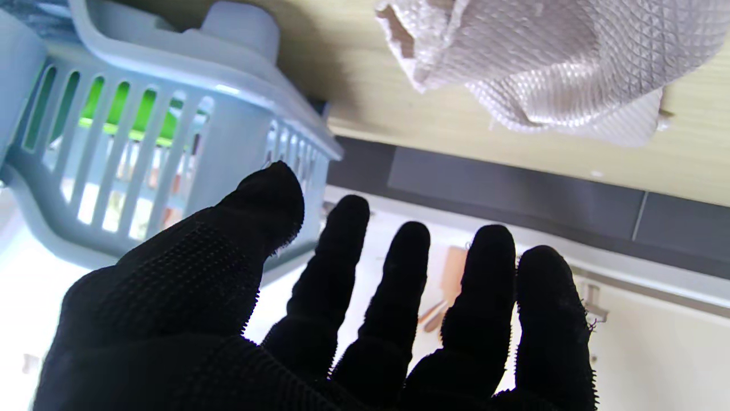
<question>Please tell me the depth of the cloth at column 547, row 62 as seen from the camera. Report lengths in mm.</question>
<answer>150 mm</answer>
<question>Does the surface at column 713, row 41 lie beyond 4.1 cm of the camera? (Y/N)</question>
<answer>Y</answer>
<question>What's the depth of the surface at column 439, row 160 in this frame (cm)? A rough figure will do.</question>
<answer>54 cm</answer>
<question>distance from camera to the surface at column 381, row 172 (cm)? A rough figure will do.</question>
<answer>59 cm</answer>
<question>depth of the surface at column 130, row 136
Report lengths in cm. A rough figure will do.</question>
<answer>20 cm</answer>
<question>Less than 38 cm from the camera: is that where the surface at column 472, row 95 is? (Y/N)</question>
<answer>Y</answer>
